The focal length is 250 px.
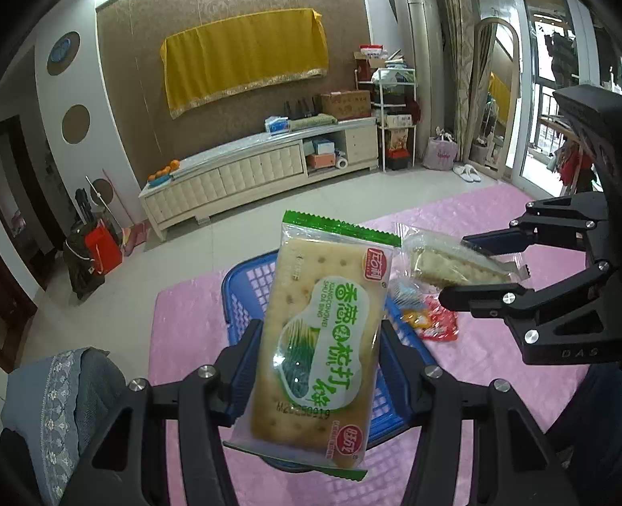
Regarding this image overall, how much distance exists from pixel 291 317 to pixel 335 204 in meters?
1.36

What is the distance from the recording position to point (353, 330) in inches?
4.22

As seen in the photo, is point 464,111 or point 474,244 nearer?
point 474,244

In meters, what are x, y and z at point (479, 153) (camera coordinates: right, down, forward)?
(1.497, -0.905, 1.688)

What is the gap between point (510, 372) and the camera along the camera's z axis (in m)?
0.23

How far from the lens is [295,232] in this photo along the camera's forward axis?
0.450 ft

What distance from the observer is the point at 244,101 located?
141.6 cm

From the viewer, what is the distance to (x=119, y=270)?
127.4cm

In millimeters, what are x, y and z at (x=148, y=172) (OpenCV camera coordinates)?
(-1189, -594, 1444)

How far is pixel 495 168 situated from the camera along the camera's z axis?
150.8cm

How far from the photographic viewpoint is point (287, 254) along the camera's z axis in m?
0.13

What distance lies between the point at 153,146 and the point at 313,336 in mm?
1848

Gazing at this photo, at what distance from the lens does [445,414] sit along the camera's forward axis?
53mm

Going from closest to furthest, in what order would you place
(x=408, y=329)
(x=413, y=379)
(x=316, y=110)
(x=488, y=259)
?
(x=413, y=379)
(x=488, y=259)
(x=408, y=329)
(x=316, y=110)

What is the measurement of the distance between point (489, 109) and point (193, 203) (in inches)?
110.43

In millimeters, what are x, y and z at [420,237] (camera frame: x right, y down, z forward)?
(71, -10, 148)

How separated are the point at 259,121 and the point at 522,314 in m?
1.81

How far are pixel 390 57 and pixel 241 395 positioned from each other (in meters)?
2.10

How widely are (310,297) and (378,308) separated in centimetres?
3.3

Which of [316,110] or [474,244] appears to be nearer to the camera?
[474,244]

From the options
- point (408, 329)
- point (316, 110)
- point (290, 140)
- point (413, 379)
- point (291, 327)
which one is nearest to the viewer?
point (413, 379)

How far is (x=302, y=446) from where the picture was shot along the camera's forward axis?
0.269 ft

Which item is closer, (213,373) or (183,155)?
(213,373)
